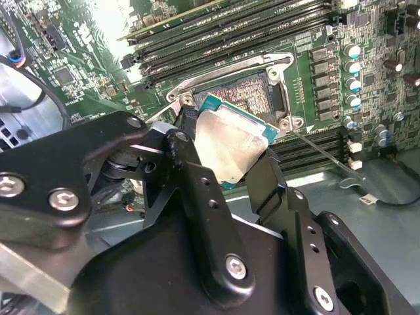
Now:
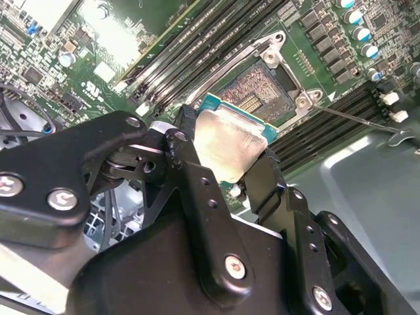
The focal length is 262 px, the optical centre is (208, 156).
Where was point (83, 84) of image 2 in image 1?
[76, 24]
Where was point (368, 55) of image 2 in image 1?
[351, 104]
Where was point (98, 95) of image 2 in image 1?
[89, 43]
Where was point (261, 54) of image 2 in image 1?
[267, 68]
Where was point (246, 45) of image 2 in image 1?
[256, 54]
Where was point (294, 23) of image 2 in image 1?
[304, 52]
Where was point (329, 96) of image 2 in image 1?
[307, 128]
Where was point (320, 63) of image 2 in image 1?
[311, 96]
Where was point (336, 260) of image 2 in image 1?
on the gripper
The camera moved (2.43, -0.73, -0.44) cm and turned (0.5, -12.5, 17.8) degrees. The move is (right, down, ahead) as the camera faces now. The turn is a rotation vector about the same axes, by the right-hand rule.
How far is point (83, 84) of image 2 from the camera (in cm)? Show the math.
In image 1: (76, 24)
Lens distortion: small
Without the rotation = (76, 24) rotated by (-0.5, 12.5, -17.8) degrees = (112, 73)
Parallax in x = 112 − 83 = 29 px
Pixels from centre = 112 − 208 = -96 px
Depth = (focal length × move right − pixels from centre × move ahead) / parallax = (262 × 2.43 − (-96) × (-0.44)) / 29 = (636.66 − 42.24) / 29 = 594.42 / 29 = 20.5 cm
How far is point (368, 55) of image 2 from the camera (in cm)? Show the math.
In image 1: (351, 104)
Lens distortion: small
Without the rotation = (351, 104) rotated by (-0.5, 12.5, -17.8) degrees = (407, 41)
Parallax in x = 407 − 368 = 39 px
Pixels from centre = 407 − 208 = 199 px
Depth = (focal length × move right − pixels from centre × move ahead) / parallax = (262 × 2.43 − 199 × (-0.44)) / 39 = (636.66 − (-87.56)) / 39 = 724.22 / 39 = 18.6 cm
